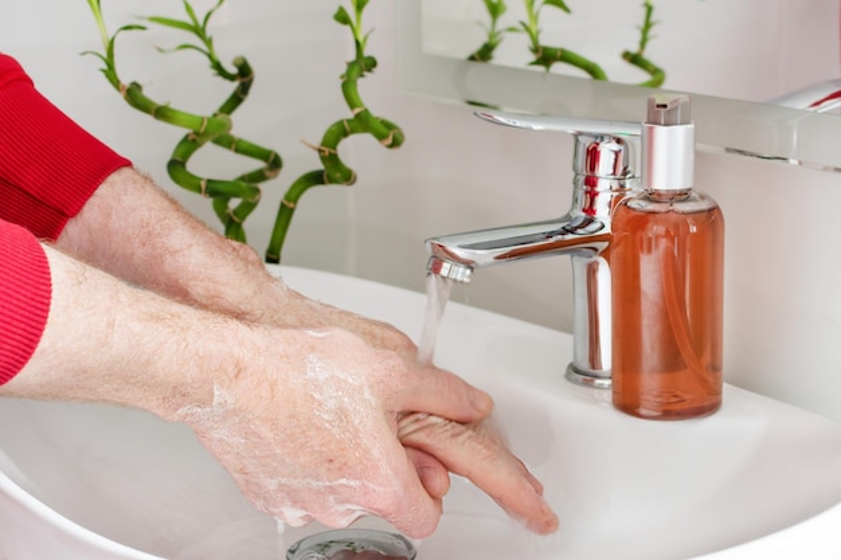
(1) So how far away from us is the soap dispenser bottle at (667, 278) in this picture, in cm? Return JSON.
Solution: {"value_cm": 102.9}
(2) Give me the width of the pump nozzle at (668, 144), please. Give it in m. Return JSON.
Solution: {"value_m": 0.027}
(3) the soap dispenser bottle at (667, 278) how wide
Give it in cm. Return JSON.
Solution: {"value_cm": 5.9}
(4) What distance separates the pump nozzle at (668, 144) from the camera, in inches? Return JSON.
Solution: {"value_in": 39.2}
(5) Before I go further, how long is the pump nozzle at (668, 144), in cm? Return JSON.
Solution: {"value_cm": 5.0}
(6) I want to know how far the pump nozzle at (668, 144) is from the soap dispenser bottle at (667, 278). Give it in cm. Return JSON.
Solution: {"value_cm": 7.9}
